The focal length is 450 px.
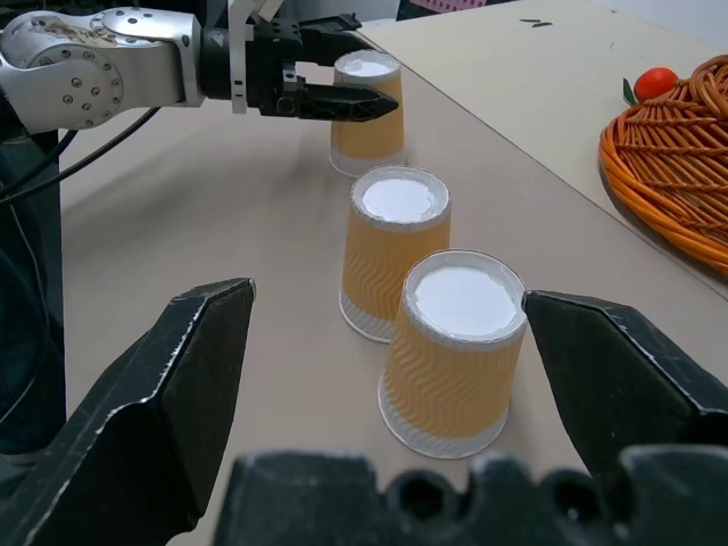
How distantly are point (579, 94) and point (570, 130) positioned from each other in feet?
0.312

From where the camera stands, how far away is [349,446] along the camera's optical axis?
0.222 metres

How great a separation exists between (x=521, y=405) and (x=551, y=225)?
162 millimetres

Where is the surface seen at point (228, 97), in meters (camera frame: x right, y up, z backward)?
(-0.095, 0.129, -0.327)

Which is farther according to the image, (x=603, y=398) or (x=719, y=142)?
(x=719, y=142)

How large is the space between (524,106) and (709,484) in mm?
508

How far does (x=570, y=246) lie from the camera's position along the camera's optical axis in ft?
1.058

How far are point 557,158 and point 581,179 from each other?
38 mm

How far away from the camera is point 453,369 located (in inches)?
7.44

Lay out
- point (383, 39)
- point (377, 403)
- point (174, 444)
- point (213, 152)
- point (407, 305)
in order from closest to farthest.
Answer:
point (174, 444), point (407, 305), point (377, 403), point (213, 152), point (383, 39)

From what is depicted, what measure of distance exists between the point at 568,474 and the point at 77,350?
0.287 metres

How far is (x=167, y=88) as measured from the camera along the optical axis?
308 millimetres

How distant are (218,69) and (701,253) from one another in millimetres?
348

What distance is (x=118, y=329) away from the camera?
275 mm

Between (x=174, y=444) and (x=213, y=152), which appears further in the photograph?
(x=213, y=152)

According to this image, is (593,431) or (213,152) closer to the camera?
(593,431)

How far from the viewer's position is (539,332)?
97 mm

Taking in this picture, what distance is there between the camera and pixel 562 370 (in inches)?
3.42

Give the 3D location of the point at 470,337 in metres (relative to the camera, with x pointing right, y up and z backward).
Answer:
(0.046, -0.026, -0.182)

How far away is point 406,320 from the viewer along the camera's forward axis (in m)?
0.194

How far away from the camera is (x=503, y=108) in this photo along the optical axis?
19.19 inches

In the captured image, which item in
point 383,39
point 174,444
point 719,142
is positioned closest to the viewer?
point 174,444

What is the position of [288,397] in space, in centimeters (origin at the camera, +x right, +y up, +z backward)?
(-3.8, -6.8, -24.2)
